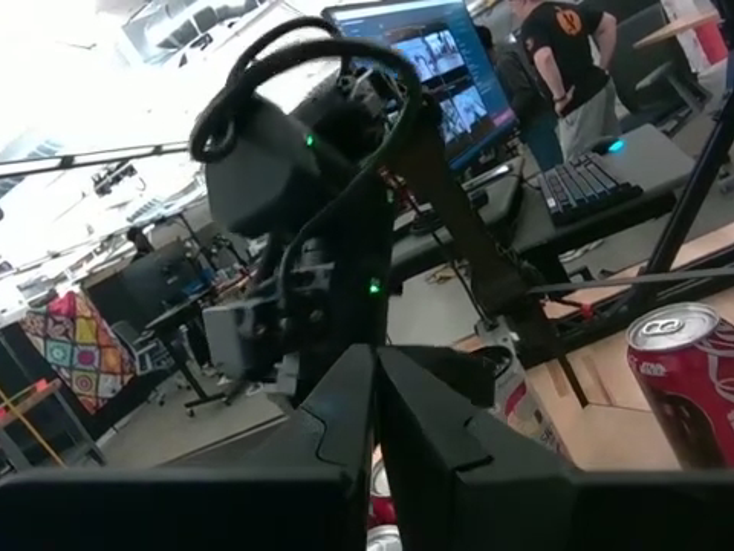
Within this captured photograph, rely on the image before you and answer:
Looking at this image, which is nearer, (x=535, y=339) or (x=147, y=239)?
(x=535, y=339)

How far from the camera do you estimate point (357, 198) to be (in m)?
0.29

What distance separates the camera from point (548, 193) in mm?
1113

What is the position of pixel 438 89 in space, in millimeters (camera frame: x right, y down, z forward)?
(166, -441, 1193)

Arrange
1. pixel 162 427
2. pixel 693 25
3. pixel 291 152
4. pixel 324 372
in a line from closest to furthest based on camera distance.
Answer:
pixel 291 152
pixel 324 372
pixel 693 25
pixel 162 427

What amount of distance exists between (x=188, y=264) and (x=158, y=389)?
1840 millimetres

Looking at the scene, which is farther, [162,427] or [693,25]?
[162,427]

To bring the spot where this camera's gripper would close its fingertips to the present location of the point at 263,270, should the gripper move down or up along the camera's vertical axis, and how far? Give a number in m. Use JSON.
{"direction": "up", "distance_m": 0.023}

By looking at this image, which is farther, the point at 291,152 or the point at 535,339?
the point at 535,339

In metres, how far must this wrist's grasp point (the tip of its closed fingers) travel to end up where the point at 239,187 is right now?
0.16

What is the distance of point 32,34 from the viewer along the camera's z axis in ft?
10.40

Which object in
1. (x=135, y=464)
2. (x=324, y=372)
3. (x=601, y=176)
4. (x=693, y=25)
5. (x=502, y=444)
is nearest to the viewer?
(x=502, y=444)

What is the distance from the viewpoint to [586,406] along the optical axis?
515mm

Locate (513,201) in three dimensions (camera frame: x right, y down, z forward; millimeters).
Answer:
(322, -165, 1130)

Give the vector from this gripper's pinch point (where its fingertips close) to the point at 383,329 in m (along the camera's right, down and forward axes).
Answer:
(0.007, 0.012, 0.182)

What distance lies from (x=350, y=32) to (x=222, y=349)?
862mm

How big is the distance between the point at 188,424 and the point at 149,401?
1.53m

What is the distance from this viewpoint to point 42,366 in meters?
4.51

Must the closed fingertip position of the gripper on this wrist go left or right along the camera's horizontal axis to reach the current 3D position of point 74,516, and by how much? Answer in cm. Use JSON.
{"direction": "left", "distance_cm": 2.2}

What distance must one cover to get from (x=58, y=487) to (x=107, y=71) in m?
4.47

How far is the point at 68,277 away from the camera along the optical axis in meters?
4.68

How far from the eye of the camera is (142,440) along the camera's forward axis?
4357mm

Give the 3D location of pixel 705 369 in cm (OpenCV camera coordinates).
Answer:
(20.6, 5.7, 31.6)

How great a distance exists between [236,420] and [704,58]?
153.64 inches

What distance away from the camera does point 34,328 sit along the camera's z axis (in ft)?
14.90

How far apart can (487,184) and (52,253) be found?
4718 mm

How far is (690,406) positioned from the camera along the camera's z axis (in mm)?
326
